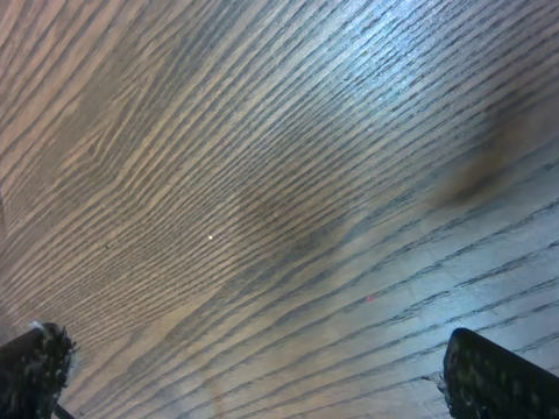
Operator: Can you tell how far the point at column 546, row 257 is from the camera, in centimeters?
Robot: about 12.2 centimeters
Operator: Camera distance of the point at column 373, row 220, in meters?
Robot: about 0.139 meters
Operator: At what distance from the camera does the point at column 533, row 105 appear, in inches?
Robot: about 4.3 inches
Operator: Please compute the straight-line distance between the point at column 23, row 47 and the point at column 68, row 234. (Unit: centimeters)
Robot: about 9.9 centimeters
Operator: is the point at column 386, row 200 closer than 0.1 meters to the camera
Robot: no
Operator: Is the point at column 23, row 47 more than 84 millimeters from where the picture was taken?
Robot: yes
